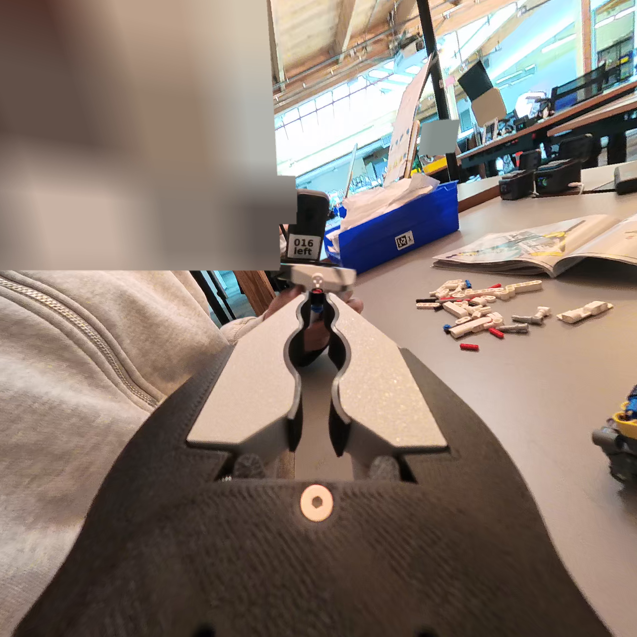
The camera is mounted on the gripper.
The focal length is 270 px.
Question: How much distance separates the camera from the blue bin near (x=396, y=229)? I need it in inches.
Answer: 22.9 inches

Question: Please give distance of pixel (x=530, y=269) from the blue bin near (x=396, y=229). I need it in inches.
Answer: 12.0 inches

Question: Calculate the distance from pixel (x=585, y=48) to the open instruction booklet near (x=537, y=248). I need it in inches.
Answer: 292.1 inches

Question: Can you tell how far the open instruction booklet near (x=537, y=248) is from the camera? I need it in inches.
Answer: 12.9 inches

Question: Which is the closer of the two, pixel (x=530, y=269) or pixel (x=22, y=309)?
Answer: Pixel (x=22, y=309)

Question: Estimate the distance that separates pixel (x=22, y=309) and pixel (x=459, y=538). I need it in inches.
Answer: 8.5 inches

